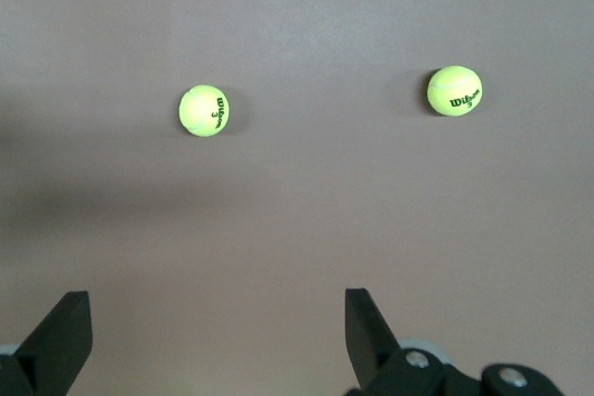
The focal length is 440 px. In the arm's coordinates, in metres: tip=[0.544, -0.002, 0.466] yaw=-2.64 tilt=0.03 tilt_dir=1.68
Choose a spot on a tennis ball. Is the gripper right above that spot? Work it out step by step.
Tennis ball: pixel (203, 104)
Spot straight below the gripper: (240, 134)
Error right in the image ~ -0.045 m
Error up in the image ~ 0.046 m
Image right, in the arm's axes = (cos(yaw), sin(yaw)) = (cos(-2.64), sin(-2.64)) = (-0.877, -0.481)
Image up, in the arm's axes = (-sin(yaw), cos(yaw)) = (0.481, -0.877)
Move = error right * image right + error up * image up = -0.045 * (-0.877, -0.481) + 0.046 * (0.481, -0.877) = (0.062, -0.019) m
Target = tip + move = (0.544, -0.002) + (0.062, -0.019) = (0.606, -0.021) m
Length of the move = sqrt(0.062**2 + (-0.019)**2) = 0.065 m
Lined up (within 0.02 m)? 0.065 >= 0.02, so no
